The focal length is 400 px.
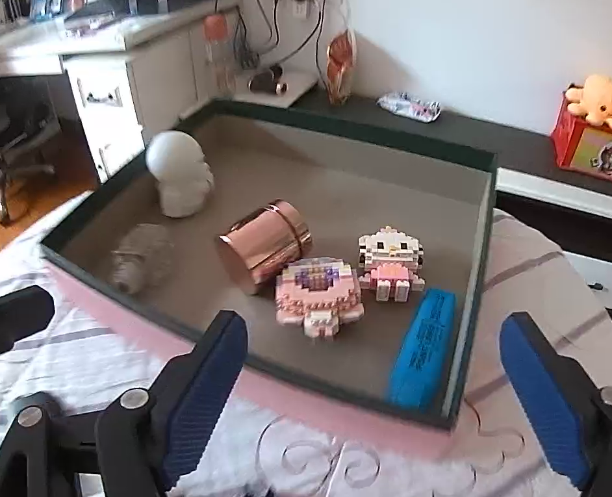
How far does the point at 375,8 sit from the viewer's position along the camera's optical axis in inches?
40.75

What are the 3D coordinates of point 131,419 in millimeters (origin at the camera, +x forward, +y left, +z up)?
(70, 36, -35)

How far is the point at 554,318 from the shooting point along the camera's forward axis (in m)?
0.238

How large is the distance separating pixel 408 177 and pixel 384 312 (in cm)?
14.1

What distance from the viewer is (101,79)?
36.25 inches

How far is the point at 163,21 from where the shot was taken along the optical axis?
904 millimetres

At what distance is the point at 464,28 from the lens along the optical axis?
0.967m

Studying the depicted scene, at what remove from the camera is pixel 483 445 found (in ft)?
0.609

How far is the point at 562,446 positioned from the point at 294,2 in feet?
4.359

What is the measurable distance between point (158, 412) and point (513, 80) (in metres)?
1.251

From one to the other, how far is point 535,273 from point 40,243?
0.362m

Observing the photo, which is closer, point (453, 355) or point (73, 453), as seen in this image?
point (73, 453)

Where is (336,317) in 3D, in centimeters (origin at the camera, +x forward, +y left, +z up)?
(22.9, -1.7, -4.0)

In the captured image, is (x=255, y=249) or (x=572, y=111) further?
(x=572, y=111)

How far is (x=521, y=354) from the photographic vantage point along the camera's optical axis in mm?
89

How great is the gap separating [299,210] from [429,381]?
18.2 cm

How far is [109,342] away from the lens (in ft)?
0.811

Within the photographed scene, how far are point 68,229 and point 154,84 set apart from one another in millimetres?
871

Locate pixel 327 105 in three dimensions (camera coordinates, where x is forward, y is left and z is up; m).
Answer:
(1.174, -0.057, 0.437)

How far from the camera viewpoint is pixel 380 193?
1.135 feet

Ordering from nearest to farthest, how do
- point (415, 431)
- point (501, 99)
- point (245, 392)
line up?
point (415, 431) → point (245, 392) → point (501, 99)

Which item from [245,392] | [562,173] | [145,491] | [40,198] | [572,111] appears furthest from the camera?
[40,198]

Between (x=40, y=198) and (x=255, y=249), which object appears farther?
(x=40, y=198)
